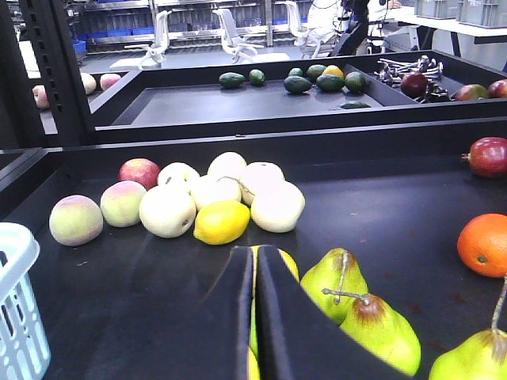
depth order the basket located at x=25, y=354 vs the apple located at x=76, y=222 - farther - The apple
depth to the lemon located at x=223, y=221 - 57.8 centimetres
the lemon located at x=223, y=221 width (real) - 8.1 centimetres
